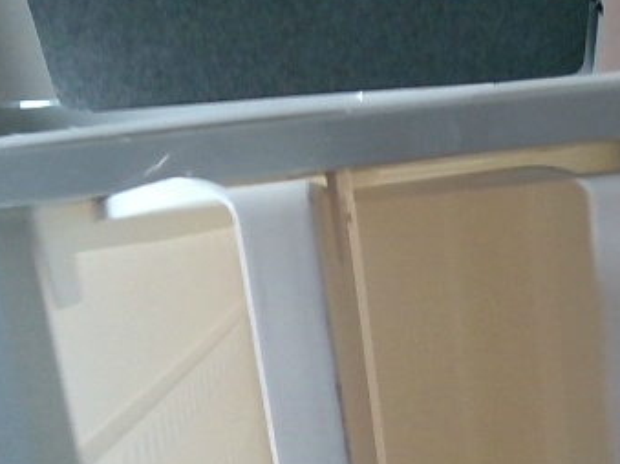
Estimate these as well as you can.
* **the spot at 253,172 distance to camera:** 14.1 cm.
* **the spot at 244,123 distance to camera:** 13.9 cm.
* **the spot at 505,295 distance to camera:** 16.7 cm.
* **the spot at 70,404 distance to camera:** 16.7 cm.
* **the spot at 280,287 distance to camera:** 11.7 cm.
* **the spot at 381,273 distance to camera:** 16.9 cm.
